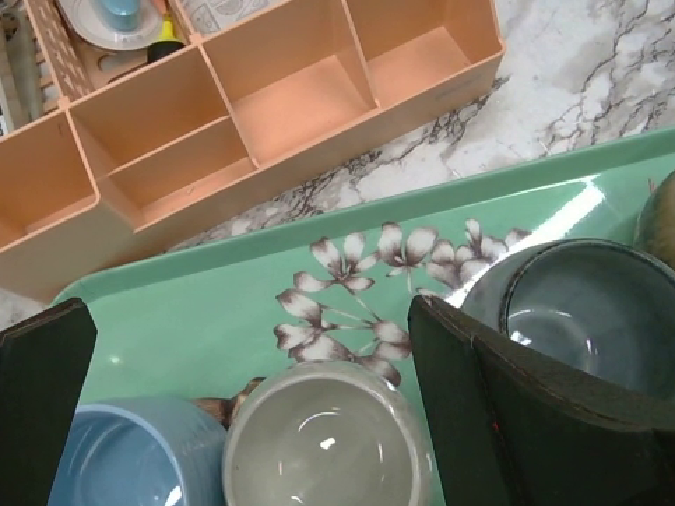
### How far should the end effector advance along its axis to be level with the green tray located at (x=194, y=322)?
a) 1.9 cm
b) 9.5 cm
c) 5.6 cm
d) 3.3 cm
b

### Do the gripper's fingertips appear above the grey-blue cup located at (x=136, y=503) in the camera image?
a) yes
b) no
a

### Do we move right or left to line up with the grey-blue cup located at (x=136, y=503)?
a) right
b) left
b

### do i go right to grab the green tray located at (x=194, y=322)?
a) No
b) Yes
a

